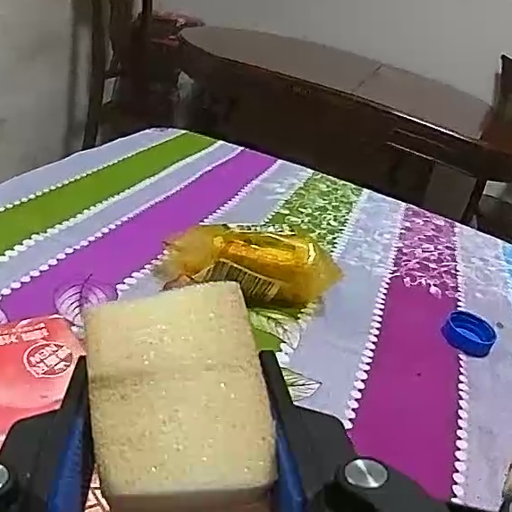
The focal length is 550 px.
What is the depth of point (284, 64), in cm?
136.2
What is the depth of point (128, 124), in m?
2.057
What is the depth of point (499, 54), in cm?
190.2
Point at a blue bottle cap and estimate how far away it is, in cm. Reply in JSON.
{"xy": [469, 331], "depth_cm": 36.8}
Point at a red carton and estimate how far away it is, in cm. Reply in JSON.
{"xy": [13, 374], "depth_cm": 20.4}
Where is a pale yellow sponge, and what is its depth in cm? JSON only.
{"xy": [179, 402], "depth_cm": 10.2}
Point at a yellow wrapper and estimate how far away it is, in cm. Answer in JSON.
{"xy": [253, 262], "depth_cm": 34.7}
